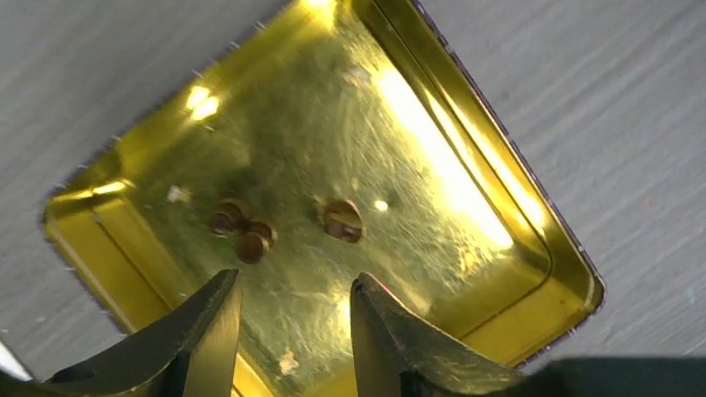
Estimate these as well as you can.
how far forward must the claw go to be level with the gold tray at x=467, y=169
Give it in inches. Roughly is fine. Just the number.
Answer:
4
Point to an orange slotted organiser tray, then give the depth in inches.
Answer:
no orange slotted organiser tray in this image
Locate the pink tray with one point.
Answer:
pink tray not found
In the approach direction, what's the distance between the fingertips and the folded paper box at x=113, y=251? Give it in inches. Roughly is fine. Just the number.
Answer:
no folded paper box in this image
